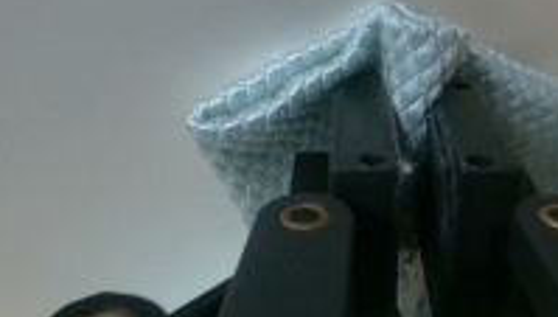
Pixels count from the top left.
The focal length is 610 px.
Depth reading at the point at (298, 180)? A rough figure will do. From the viewpoint of this photo, the point at (298, 180) is 9 centimeters away.
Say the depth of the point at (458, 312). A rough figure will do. Along the camera's viewing axis, the point at (458, 312) is 8 centimeters out.
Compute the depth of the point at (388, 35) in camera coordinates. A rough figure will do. In camera coordinates, the point at (388, 35) has a depth of 10 centimeters.
